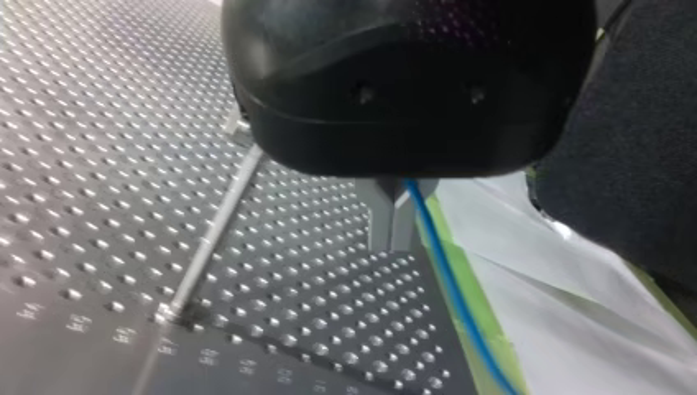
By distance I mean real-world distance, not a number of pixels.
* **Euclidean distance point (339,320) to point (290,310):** 1.3in
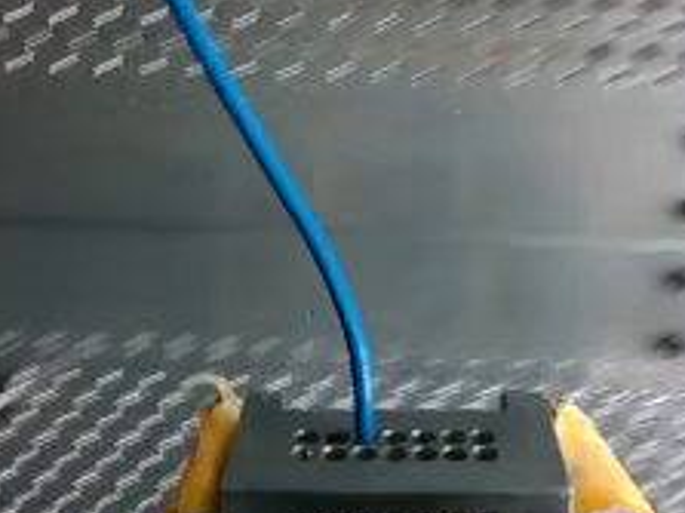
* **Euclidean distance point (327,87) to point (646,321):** 6.9in
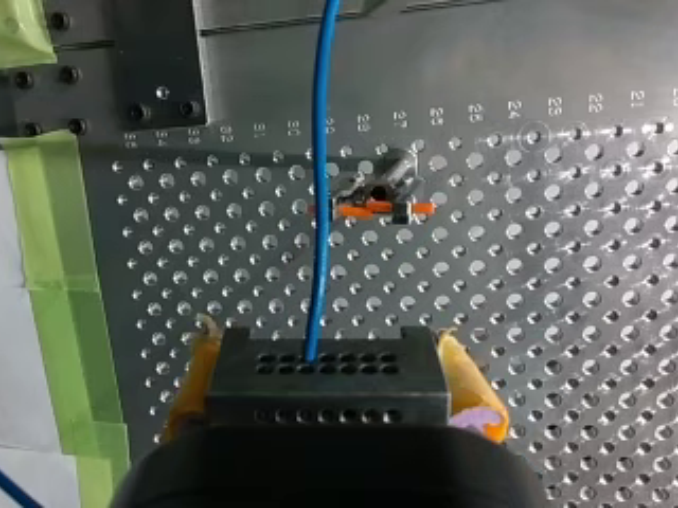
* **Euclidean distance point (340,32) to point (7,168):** 8.7in
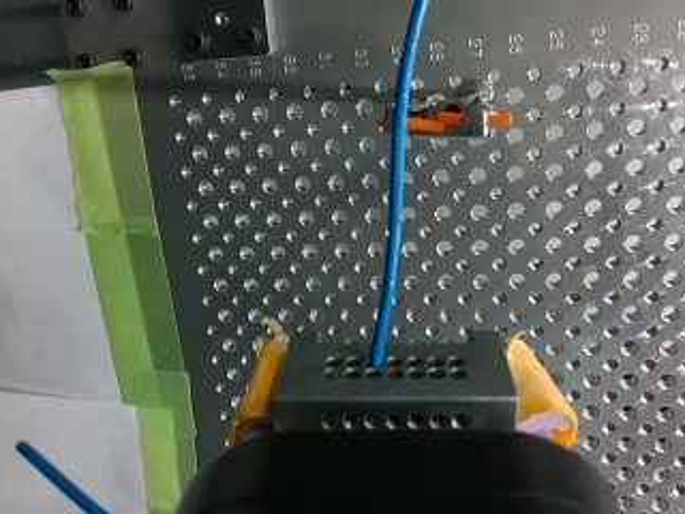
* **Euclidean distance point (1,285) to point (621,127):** 15.6in
